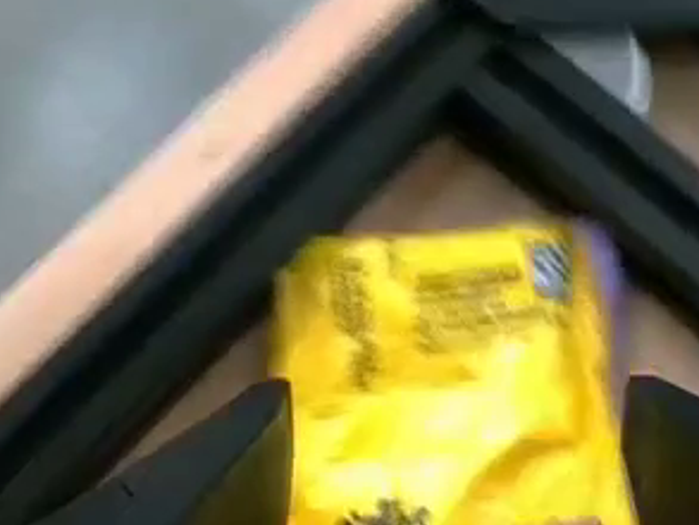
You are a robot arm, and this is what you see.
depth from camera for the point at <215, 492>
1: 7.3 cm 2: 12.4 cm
1
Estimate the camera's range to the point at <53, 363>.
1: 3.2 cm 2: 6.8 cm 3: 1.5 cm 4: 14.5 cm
4
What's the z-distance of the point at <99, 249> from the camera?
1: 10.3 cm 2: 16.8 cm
2
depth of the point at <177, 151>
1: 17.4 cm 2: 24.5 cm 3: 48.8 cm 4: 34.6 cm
1
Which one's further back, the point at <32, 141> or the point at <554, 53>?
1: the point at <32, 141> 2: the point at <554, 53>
1
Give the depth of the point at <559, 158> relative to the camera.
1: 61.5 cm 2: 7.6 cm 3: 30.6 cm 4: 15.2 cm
4
